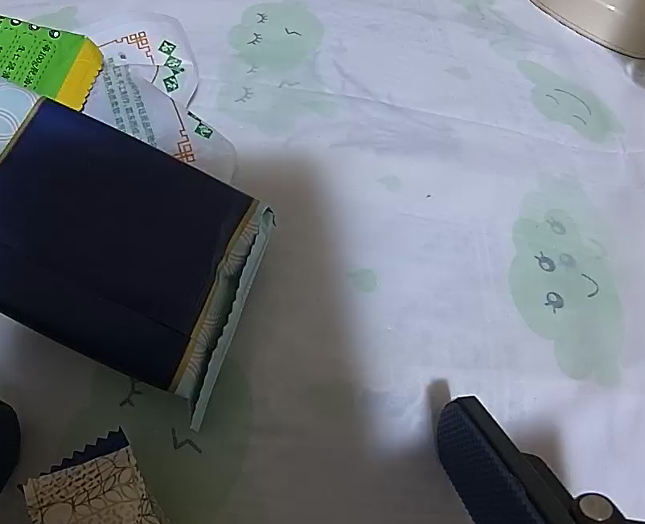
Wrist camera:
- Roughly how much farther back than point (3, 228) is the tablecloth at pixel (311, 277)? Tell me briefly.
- 4.6cm more distance.
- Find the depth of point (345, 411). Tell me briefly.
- I'd say 11.6cm.
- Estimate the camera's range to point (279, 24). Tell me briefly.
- Approximately 22.2cm.
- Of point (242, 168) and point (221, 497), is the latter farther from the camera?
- No
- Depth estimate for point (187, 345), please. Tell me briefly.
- Estimated at 10.1cm.
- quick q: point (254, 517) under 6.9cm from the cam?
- No
